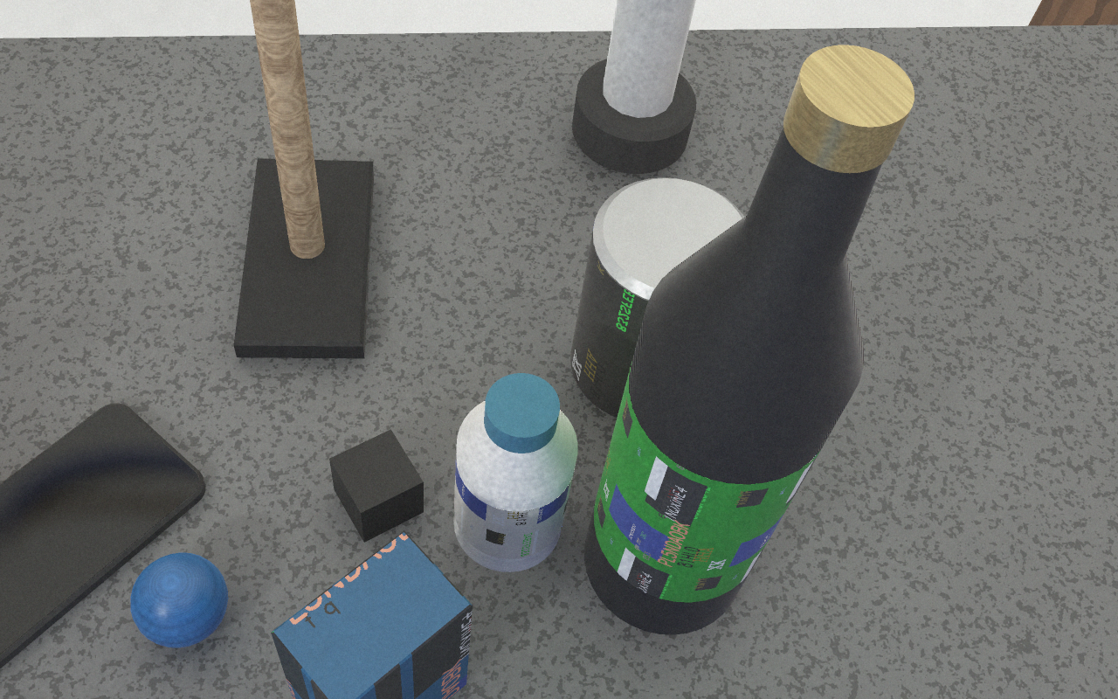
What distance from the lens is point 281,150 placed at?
0.540m

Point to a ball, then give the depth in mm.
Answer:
(179,600), 475 mm

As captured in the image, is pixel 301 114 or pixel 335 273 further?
pixel 335 273

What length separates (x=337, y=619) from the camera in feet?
1.372

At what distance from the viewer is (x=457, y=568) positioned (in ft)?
1.752

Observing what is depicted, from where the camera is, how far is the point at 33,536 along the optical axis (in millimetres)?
515

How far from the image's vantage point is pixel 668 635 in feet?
1.723

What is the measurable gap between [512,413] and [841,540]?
19.8 centimetres

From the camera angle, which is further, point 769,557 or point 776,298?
point 769,557

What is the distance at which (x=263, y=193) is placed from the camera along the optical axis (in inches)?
24.73

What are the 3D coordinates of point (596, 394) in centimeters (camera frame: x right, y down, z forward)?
(1.9, 2.2, 57.6)

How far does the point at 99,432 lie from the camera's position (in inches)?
21.52

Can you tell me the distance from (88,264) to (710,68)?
393 mm

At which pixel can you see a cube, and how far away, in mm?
(377, 485), 519 mm

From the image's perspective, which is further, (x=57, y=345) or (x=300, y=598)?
(x=57, y=345)

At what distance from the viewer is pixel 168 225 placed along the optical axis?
0.629 meters

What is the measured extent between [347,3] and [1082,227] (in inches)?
56.44

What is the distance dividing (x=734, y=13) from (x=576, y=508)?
1.554 metres

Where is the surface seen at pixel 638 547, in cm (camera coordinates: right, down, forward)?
(3.2, 8.0, 46.6)
